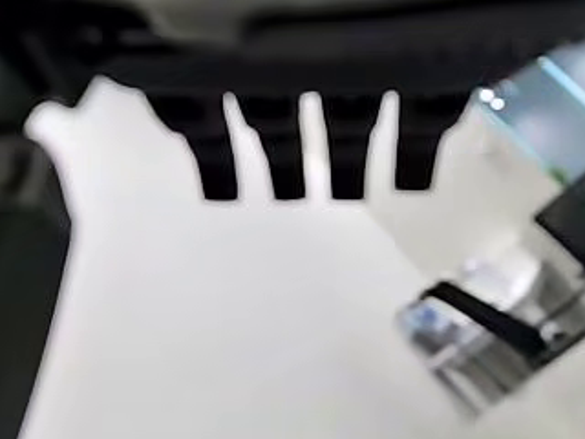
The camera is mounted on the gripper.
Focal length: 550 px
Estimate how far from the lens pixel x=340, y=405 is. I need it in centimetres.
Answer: 108.1 cm.
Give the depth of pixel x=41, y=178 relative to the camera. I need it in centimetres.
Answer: 7.4 cm.
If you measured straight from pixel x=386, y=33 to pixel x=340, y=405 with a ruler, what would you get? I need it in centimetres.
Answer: 109.4 cm.
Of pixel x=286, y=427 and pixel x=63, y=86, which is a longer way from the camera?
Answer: Pixel x=286, y=427.
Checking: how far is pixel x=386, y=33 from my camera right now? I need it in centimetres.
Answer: 5.9 cm.
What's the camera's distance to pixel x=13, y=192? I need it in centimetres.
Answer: 6.9 cm.
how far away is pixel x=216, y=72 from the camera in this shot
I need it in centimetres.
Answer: 7.1 cm.
